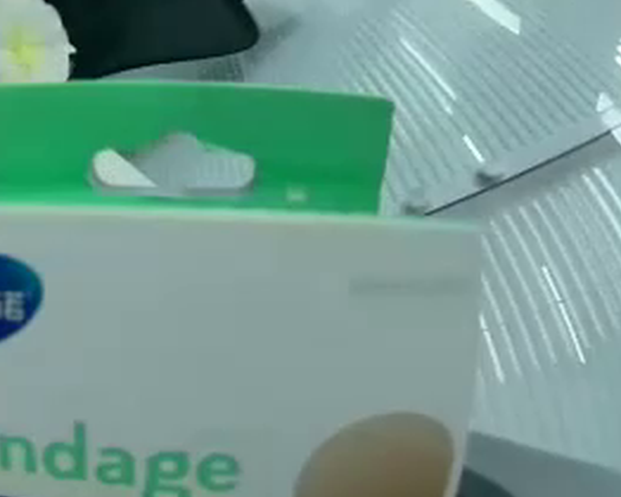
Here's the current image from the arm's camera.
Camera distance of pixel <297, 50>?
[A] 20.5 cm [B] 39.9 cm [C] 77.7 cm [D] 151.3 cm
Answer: C
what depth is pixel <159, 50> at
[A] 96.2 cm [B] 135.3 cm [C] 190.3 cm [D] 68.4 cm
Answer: D
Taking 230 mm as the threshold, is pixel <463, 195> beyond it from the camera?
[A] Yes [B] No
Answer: A
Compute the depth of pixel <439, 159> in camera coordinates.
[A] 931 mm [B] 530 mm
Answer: B
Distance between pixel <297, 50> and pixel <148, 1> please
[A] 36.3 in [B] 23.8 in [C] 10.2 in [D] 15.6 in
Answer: D
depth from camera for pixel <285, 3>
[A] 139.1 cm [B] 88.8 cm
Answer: B
